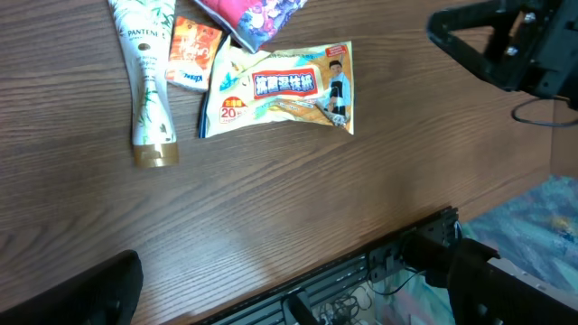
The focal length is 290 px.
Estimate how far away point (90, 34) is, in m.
0.322
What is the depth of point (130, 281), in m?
0.083
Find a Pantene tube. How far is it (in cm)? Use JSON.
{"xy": [143, 16], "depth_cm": 31.0}
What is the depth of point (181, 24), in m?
0.338
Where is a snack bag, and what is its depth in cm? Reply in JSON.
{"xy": [290, 85], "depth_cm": 38.5}
